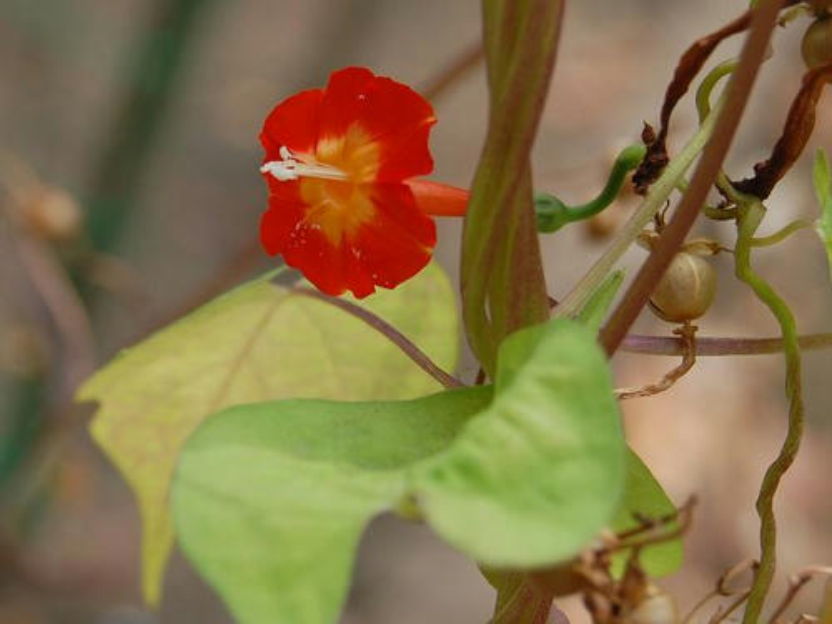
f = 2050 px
(1) check: width of the red flower < 0.0084 m?
A. Yes B. No
Solution: B
(2) Check the length of the orange-red petal near (356, 245).
Solution: 0.015 m
(3) How far away does the orange-red petal near (356, 245) sit from the point where this was shot?
A. 0.174 m B. 0.110 m
Solution: A
